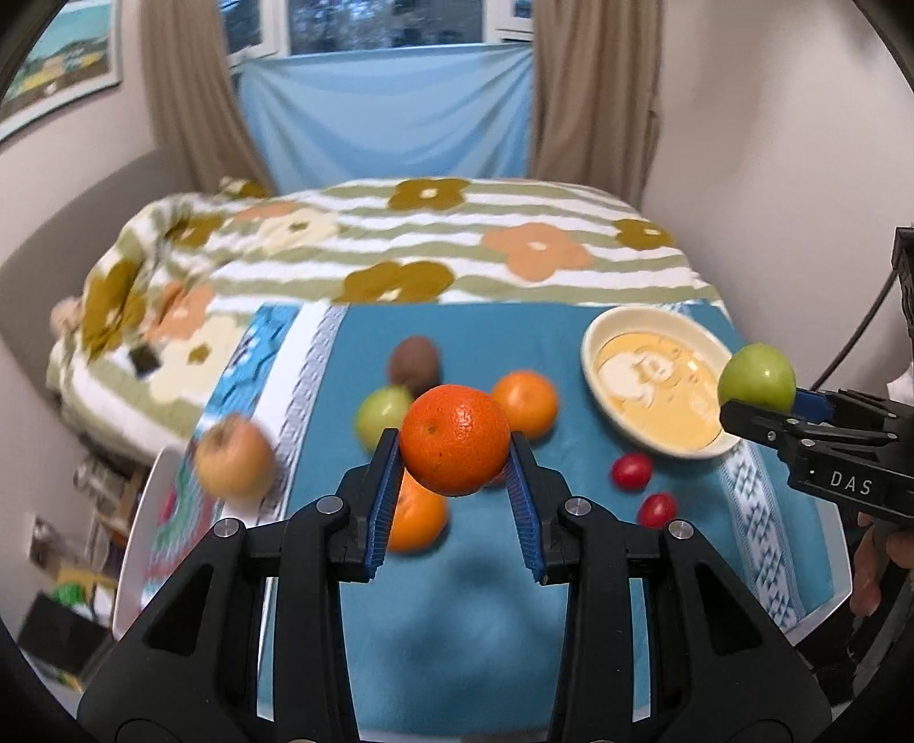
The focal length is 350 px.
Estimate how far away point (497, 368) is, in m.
0.350
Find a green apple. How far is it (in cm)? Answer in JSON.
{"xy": [385, 408], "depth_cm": 25.9}
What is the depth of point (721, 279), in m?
0.865
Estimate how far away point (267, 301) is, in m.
0.748
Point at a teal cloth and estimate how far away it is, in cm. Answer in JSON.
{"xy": [452, 638], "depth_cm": 17.7}
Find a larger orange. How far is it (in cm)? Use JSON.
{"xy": [455, 432], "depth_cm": 10.0}
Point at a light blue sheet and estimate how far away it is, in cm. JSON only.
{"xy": [328, 119], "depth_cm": 122.2}
